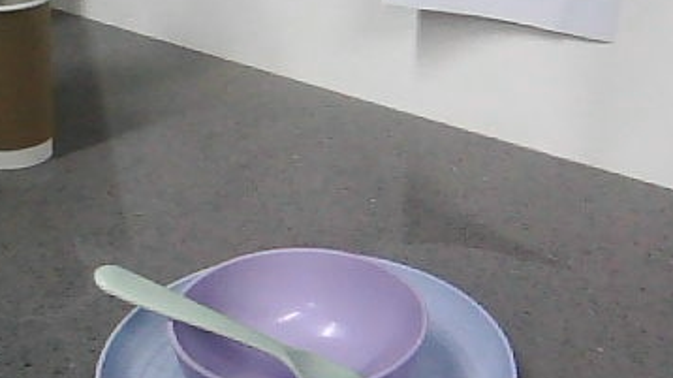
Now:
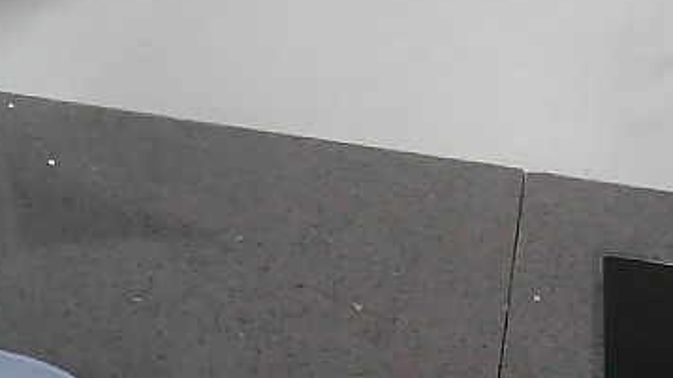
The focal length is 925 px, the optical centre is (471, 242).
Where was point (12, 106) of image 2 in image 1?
[428, 128]
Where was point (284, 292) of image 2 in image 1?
[629, 292]
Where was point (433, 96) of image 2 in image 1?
out of view
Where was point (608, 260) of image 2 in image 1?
out of view
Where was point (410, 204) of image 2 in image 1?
out of view
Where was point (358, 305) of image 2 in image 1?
out of view
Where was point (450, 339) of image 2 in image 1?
out of view
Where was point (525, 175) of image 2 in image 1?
out of view
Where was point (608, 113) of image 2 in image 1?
out of view
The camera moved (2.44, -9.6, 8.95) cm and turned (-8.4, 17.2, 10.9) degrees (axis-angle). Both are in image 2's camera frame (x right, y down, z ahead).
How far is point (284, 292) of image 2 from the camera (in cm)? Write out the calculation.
Match in image 1: (629, 292)
Lens distortion: small
With the camera's turn undone = (629, 292) rotated by (8.4, -17.2, -10.9) degrees = (344, 152)
Parallax in y = 152 - 292 = -140 px
Pixels from centre = 152 - 242 = -90 px
Depth = (focal length × move down - pixels from centre × move ahead) / parallax = (925 × (-9.6) - (-90) × 8.95) / (-140) = (-8880 - (-805.5)) / (-140) = -8074.5 / (-140) = 57.7 cm
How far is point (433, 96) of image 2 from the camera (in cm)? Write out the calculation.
Match in image 1: out of view, so can't triangulate
Depth by eye ≈ 69.9 cm
